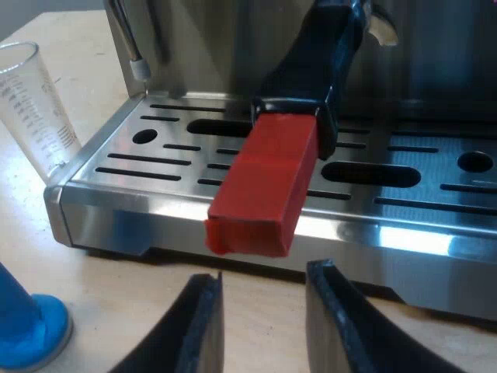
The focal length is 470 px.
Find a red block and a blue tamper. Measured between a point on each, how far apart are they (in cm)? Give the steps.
Red block: pixel (254, 211), depth ≈ 12.3 cm
Blue tamper: pixel (35, 322), depth ≈ 28.5 cm
Difference in the image plane ≈ 14.9 cm
Depth difference = 28.5 - 12.3 = 16.2 cm
Straight-line distance = √(difference in the image plane² + depth difference²) = √(14.9² + 16.2²) = 22.0 cm
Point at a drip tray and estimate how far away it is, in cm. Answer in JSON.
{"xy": [401, 207], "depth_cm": 25.5}
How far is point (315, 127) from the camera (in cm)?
14.7
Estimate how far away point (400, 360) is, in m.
0.072
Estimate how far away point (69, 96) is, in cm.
54.2
